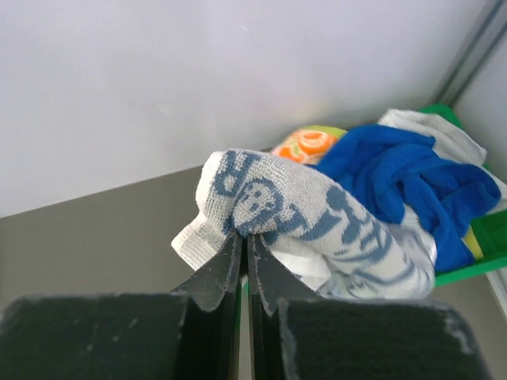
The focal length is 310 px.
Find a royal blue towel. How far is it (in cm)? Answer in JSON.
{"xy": [388, 166], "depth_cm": 42.5}
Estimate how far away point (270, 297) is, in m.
0.072
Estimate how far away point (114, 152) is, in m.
0.477
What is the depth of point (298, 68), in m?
0.396
